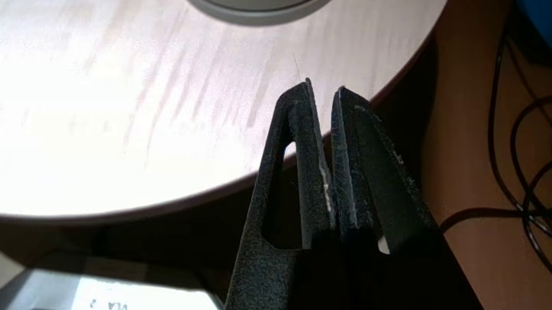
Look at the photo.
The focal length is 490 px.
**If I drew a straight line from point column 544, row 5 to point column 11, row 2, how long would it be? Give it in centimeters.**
59.6 cm.

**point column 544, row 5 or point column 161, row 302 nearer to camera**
Point column 544, row 5.

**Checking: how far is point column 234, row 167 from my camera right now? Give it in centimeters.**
31.7 cm.

